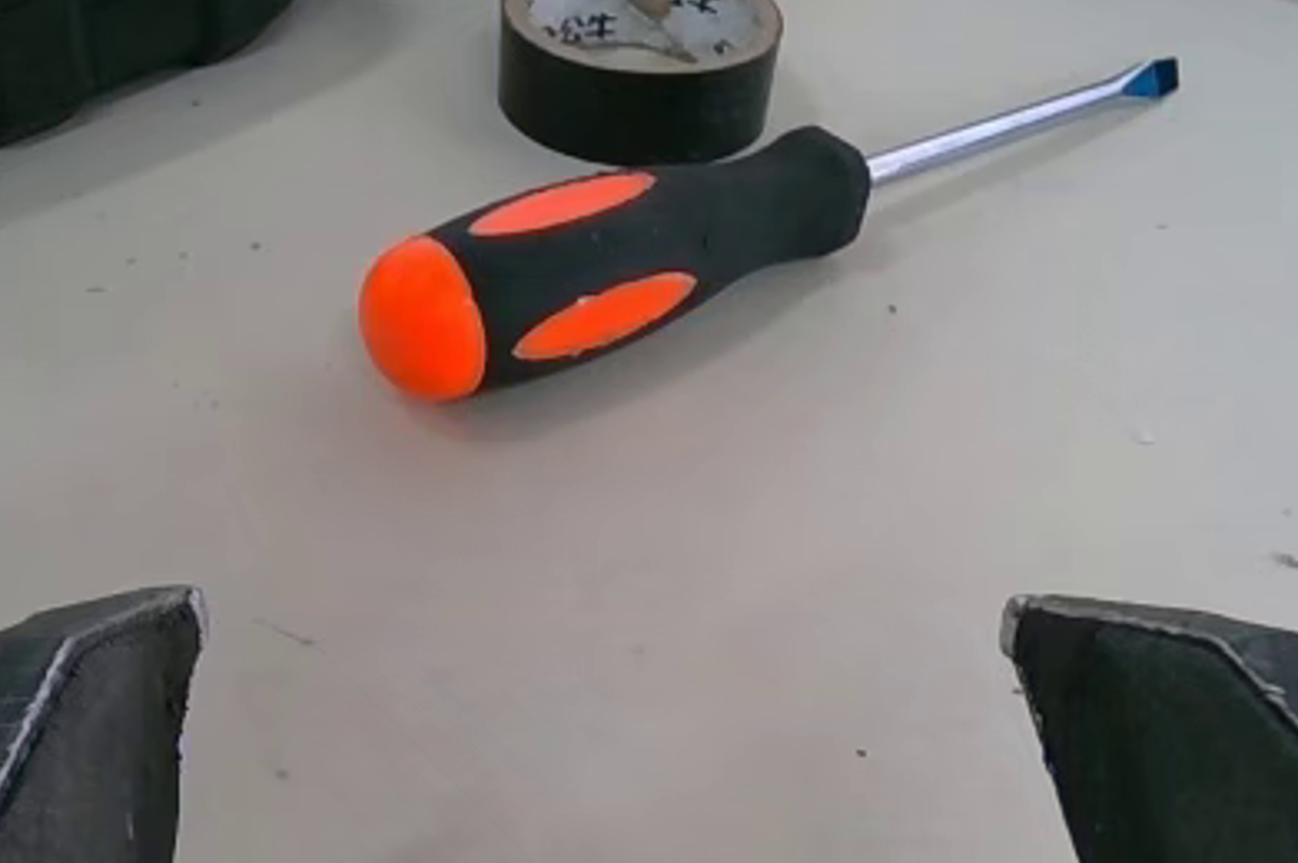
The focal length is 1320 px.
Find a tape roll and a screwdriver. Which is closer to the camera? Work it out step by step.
Tape roll: at (639, 54), depth ≈ 23.0 cm
Screwdriver: at (542, 283), depth ≈ 17.2 cm
Compare the depths: 17.2 < 23.0
Answer: screwdriver
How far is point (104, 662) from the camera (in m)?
0.079
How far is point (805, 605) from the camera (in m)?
0.163
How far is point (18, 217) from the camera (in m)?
0.212
